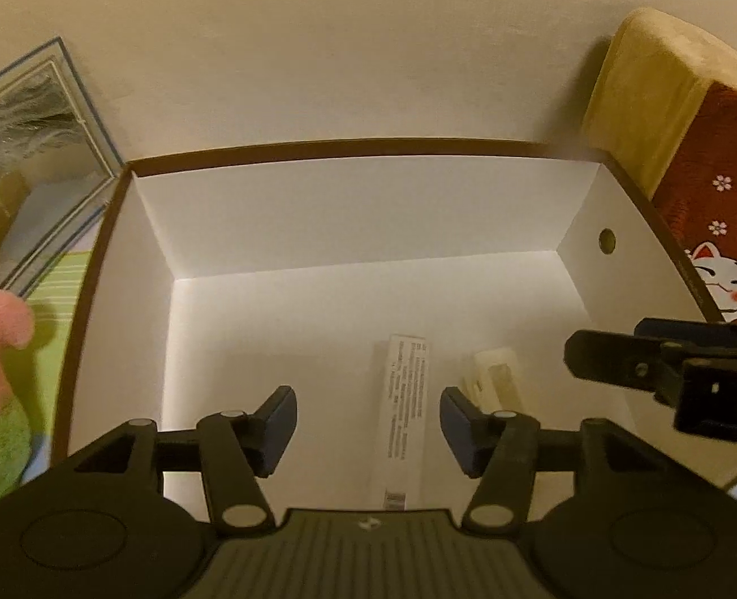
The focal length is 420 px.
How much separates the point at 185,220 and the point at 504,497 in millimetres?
263

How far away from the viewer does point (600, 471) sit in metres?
0.068

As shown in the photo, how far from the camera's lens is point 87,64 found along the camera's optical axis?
283 millimetres

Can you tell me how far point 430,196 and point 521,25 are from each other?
22.3 centimetres

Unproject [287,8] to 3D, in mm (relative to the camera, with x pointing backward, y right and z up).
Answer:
(-294, -70, 248)

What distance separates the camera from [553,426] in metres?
0.266

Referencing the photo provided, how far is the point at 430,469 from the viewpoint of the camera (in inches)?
9.54

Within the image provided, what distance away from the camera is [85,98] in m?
0.292

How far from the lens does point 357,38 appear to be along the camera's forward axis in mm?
327

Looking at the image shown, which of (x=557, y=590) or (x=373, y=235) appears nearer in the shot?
(x=557, y=590)

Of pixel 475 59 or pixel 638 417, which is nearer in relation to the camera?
pixel 638 417

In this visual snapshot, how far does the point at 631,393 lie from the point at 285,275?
0.284m

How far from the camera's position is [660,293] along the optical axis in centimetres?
23.8

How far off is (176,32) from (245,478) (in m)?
0.373

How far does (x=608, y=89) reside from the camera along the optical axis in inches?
12.23

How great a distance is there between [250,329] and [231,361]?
0.092 ft

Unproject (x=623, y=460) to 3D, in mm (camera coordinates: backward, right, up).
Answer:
(-77, 57, -36)

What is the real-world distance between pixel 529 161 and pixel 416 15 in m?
0.179

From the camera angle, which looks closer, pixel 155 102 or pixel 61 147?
pixel 61 147

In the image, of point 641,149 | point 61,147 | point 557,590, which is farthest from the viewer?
point 61,147

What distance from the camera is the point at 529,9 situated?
311mm

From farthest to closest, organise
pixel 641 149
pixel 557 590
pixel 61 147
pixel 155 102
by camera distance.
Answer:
pixel 155 102, pixel 61 147, pixel 641 149, pixel 557 590

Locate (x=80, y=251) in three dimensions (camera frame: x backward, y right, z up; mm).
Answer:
(-320, -264, 43)
